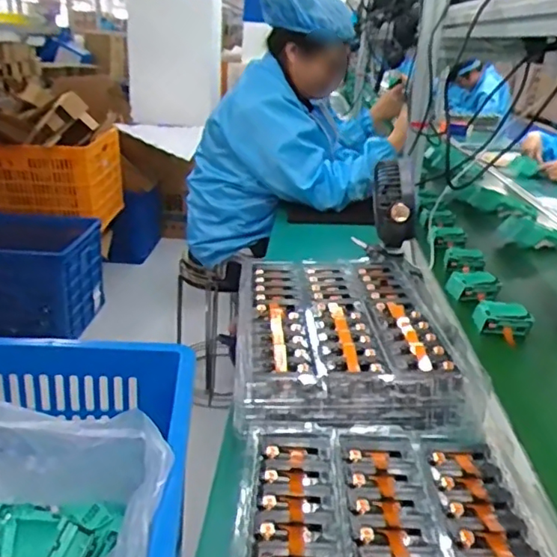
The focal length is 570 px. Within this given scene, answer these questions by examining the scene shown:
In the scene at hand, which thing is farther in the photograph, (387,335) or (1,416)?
(387,335)

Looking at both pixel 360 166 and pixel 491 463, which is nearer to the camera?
pixel 491 463

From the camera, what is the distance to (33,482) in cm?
64.1

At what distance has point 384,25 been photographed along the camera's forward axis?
2.410 meters

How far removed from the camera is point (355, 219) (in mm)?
1501

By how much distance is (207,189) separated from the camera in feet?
5.290

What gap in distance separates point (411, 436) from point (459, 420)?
6.0 cm

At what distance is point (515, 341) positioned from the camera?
923 mm

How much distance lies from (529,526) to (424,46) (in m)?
1.110

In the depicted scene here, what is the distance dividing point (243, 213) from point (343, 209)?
0.957ft

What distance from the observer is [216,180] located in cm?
159.8

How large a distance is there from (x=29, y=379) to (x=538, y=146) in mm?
2031

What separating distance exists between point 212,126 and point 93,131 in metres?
1.106

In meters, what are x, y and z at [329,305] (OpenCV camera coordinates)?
(0.072, 0.038, 0.814)

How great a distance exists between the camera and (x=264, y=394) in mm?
624

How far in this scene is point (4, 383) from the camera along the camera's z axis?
2.371ft

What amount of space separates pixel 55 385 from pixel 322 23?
1.226 metres

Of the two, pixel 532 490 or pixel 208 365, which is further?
pixel 208 365

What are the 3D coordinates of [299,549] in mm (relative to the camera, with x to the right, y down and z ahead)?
(17, 222, 466)

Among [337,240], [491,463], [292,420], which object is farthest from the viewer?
[337,240]

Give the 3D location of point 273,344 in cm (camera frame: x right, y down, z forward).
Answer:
(-0.6, 7.9, 68.7)

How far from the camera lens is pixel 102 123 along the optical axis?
253.0 centimetres

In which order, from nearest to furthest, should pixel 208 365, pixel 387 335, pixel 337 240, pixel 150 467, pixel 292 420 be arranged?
pixel 150 467 < pixel 292 420 < pixel 387 335 < pixel 337 240 < pixel 208 365
